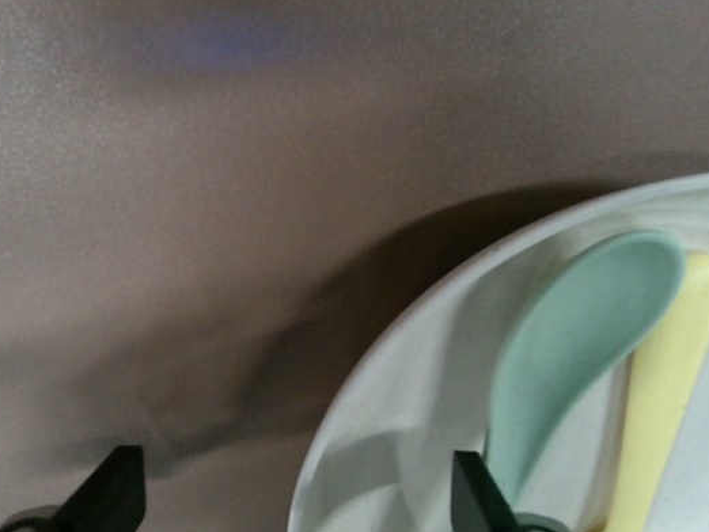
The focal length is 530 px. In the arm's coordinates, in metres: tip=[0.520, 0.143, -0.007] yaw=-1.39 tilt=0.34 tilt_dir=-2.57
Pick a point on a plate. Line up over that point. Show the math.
Plate: pixel (368, 520)
Spot straight below the gripper: (298, 481)
Error right in the picture: about 0.021 m
Error up in the picture: about -0.015 m
Picture right, in the arm's axes = (cos(yaw), sin(yaw)) = (cos(-1.39), sin(-1.39)) = (0.180, -0.984)
Picture up, in the arm's axes = (-sin(yaw), cos(yaw)) = (0.984, 0.180)
Move = error right * picture right + error up * picture up = 0.021 * (0.180, -0.984) + (-0.015) * (0.984, 0.180) = (-0.011, -0.023) m
New position = tip + move = (0.520, 0.143) + (-0.011, -0.023) = (0.509, 0.120) m
Length of the move = sqrt((-0.011)^2 + (-0.023)^2) = 0.025 m
Lined up before moving (within 0.02 m)? 0.025 >= 0.02, so no
